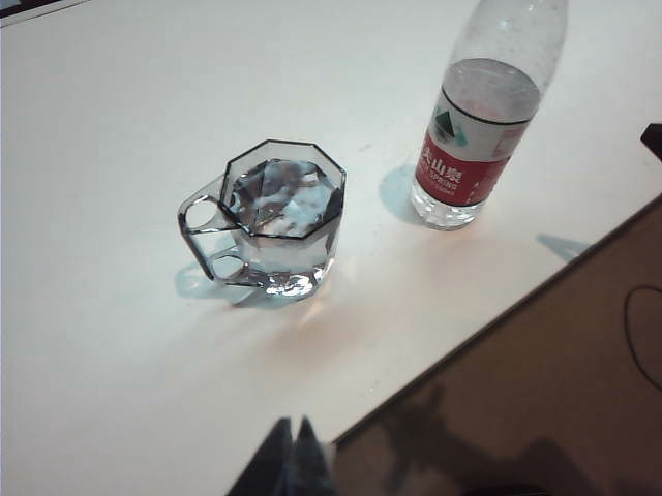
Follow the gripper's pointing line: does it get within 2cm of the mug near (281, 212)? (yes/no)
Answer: no
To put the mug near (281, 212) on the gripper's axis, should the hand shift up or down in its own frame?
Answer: down
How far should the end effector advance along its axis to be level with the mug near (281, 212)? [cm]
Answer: 21.9
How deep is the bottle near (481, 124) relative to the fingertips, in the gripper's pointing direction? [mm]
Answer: 243
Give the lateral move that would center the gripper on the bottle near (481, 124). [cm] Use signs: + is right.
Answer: +9.9
